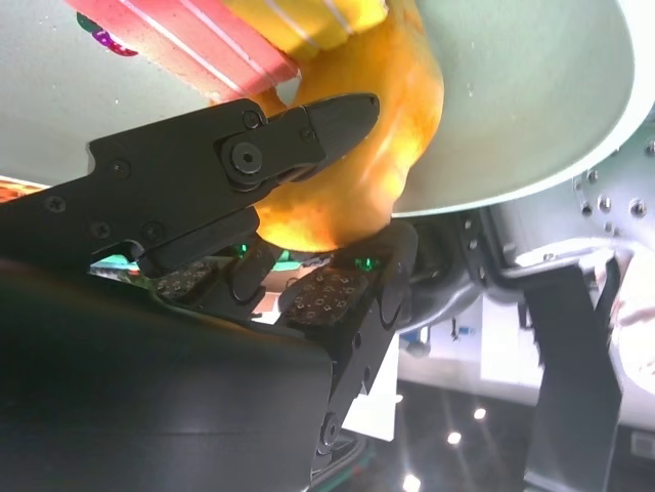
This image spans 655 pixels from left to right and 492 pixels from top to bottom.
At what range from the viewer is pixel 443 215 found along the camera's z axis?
0.719 ft

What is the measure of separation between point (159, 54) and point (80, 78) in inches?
3.82

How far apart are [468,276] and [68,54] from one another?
0.224 metres

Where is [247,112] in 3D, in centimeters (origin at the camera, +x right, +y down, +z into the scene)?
(-1.8, -2.8, 8.3)

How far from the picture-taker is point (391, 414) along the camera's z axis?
2.402 meters

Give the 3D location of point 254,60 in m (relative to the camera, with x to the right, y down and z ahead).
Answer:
(-0.024, -0.058, 0.125)

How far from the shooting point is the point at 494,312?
3841 mm

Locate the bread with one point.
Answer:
(384, 134)

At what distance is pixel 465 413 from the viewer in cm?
465.0

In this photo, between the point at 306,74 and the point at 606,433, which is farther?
the point at 606,433

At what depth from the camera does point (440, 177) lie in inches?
6.41

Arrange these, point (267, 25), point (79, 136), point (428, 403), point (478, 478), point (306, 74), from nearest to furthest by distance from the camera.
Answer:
point (267, 25) < point (306, 74) < point (79, 136) < point (478, 478) < point (428, 403)

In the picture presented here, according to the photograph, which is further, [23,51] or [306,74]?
[23,51]

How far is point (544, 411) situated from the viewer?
0.180 m

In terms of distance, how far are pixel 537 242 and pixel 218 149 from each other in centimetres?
16.0

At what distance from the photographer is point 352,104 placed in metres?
0.100

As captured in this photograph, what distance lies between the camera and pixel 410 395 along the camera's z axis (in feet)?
16.332

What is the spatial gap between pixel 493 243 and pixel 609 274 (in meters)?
0.056
